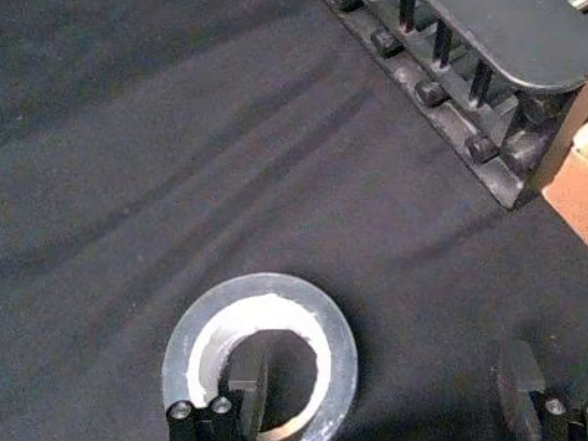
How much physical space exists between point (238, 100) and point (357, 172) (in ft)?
0.20

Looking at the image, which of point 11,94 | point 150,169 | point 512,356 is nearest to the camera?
point 512,356

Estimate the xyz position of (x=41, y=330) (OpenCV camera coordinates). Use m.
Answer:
(-0.088, 0.038, 0.218)

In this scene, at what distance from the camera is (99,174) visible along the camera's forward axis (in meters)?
0.24

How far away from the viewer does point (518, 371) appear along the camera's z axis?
0.16 metres

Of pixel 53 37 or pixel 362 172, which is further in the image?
pixel 53 37

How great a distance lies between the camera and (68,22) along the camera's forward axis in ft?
0.91

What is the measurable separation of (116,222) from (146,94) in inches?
2.36

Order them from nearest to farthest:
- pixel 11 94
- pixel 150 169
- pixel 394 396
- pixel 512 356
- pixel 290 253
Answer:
1. pixel 512 356
2. pixel 394 396
3. pixel 290 253
4. pixel 150 169
5. pixel 11 94

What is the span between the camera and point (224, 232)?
223mm

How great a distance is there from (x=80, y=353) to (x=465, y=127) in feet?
0.53

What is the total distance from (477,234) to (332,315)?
2.61 inches

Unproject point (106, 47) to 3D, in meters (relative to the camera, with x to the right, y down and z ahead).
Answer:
(-0.084, -0.079, 0.269)

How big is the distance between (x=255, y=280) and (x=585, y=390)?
0.11 metres

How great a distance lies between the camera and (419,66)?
0.23 meters

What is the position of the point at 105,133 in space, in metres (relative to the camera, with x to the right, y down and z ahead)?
(-0.078, -0.037, 0.249)

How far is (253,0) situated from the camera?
0.885ft

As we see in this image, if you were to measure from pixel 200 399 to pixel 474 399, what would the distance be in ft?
0.28

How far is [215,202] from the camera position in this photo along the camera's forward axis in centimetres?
22.9

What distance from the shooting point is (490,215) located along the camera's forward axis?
0.21 metres

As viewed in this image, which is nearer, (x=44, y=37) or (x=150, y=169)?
(x=150, y=169)

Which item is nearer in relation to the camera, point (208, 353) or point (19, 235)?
point (208, 353)

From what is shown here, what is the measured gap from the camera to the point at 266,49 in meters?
0.26
